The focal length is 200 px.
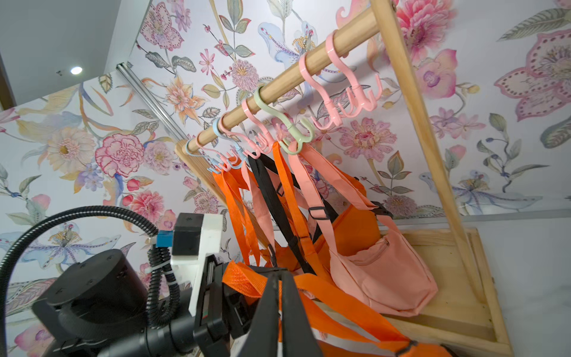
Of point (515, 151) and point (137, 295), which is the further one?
point (515, 151)

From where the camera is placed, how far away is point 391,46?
227mm

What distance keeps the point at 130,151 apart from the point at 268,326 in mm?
932

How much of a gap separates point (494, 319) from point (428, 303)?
4.59 inches

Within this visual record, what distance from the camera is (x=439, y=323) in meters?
0.421

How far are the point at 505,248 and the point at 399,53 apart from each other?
0.525 m

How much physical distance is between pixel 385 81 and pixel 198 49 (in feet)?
1.826

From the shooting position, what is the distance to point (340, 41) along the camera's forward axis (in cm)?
25.0

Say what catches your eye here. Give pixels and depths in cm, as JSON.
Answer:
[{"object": "salmon bag", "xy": [383, 271], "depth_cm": 49.9}, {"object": "green hook", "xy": [295, 134], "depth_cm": 36.6}]

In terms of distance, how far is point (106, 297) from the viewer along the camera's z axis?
0.578 feet

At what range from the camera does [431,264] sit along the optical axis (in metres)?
0.507

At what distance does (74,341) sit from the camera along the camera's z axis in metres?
0.181

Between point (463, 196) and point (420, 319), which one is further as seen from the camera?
point (463, 196)

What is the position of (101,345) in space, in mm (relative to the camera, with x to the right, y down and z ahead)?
(-164, 151, 185)

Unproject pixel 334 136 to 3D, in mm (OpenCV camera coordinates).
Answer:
(174, -101, 624)

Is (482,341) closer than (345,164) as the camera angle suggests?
Yes

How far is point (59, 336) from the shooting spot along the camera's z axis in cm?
17.8

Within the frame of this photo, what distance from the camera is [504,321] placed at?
0.342m
